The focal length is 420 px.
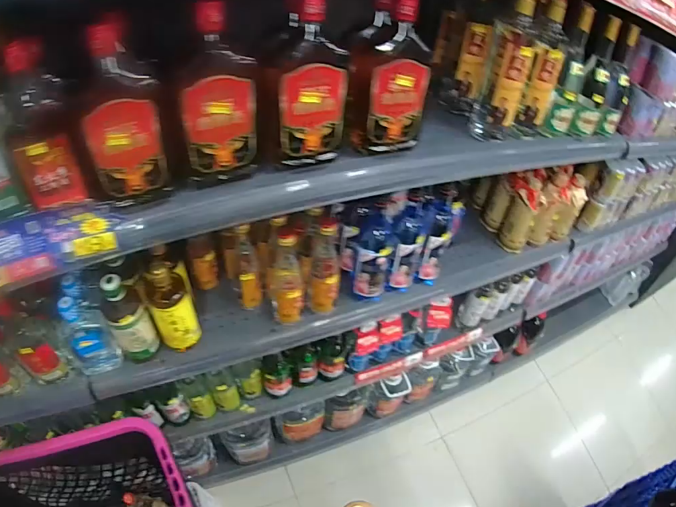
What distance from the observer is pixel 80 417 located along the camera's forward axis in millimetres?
704

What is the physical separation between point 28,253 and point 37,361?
0.261 m

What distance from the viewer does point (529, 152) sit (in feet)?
2.259

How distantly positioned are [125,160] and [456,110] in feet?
1.820

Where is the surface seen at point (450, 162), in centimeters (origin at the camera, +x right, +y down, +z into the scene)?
(17.3, -14.1, 61.1)

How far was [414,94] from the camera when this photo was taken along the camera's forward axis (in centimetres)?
50.7

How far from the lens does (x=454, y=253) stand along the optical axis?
38.19 inches

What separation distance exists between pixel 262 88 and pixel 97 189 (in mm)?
217

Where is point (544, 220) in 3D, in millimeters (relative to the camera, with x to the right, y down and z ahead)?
(501, -88, 913)

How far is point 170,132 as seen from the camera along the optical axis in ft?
1.354

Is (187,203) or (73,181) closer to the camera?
(73,181)

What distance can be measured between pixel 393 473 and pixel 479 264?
34.50 inches

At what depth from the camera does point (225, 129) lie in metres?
0.438

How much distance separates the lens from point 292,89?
0.436m

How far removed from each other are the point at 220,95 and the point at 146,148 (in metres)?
0.098

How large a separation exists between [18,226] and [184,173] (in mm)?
211

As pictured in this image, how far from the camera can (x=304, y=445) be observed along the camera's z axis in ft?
4.063

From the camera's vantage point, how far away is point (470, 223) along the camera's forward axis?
1.026m

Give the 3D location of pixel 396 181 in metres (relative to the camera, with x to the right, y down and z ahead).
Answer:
(0.084, -0.104, 0.592)
